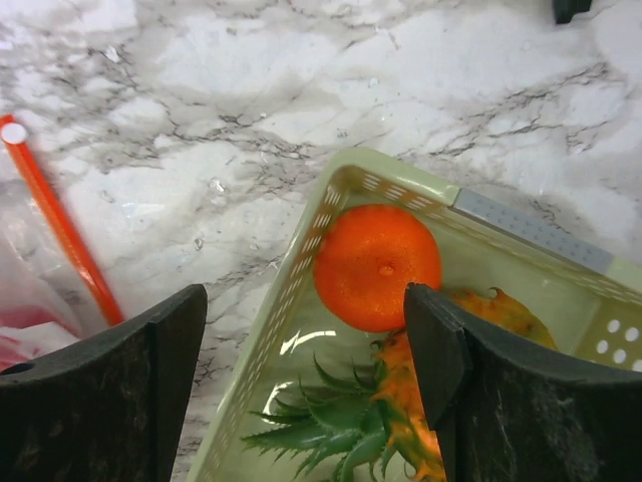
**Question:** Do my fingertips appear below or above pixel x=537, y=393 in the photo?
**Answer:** Above

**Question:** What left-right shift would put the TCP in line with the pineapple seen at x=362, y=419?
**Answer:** Right 29 millimetres

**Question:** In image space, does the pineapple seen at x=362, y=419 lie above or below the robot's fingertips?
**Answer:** Below

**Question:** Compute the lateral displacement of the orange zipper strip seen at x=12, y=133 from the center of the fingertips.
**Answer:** Left 226 millimetres

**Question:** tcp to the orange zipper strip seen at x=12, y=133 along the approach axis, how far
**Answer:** Roughly 175 millimetres

